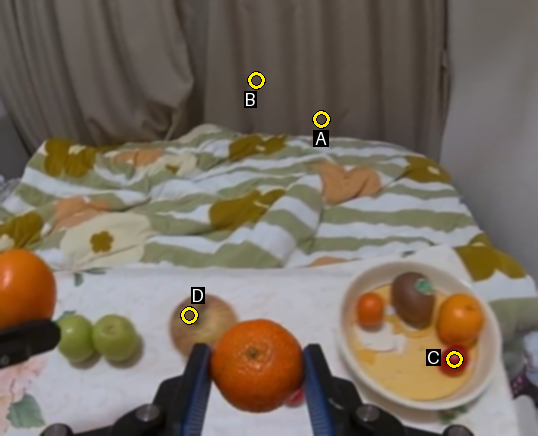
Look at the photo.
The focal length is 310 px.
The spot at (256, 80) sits 1327 millimeters from the camera.
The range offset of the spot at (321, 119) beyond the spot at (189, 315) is 1112 millimeters.
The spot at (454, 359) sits 254 millimeters from the camera.
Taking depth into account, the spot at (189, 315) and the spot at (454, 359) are 275 millimeters apart.
